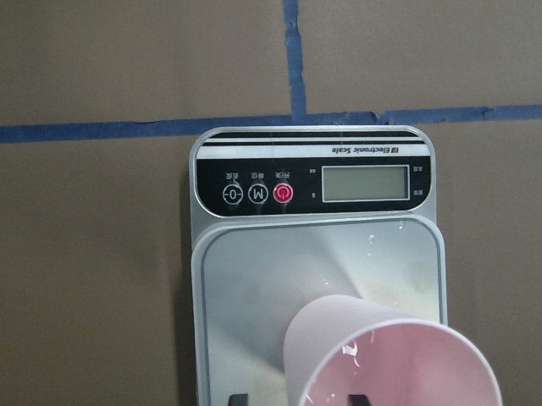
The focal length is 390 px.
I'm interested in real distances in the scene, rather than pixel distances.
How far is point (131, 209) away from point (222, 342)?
0.096 metres

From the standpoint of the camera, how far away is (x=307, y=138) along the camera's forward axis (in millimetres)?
230

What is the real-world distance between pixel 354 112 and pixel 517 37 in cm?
13.0

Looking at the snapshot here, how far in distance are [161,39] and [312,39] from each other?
0.309 ft

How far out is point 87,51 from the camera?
23.3 cm

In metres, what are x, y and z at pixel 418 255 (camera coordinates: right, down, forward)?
(0.084, 0.029, 0.225)

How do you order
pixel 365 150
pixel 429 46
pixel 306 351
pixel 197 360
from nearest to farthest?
pixel 306 351 < pixel 197 360 < pixel 365 150 < pixel 429 46

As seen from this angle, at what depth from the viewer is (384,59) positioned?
0.845ft

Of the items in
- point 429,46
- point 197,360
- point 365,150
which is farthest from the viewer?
point 429,46

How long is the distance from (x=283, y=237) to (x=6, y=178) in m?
0.165

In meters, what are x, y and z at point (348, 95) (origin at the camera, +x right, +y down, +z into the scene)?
(0.050, -0.071, 0.255)

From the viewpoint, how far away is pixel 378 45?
25.7 cm

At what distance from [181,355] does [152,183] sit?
10.8 cm

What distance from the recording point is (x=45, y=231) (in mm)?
232

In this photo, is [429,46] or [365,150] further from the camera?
[429,46]

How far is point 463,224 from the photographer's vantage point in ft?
0.877

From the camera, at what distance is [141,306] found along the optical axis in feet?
0.788

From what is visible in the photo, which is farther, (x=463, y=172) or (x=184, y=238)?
(x=463, y=172)

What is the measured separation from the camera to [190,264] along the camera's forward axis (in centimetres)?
24.4

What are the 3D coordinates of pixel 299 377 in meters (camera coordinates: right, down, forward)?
(0.012, 0.075, 0.170)

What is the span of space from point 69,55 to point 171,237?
123 mm

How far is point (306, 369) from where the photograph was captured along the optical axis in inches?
6.60
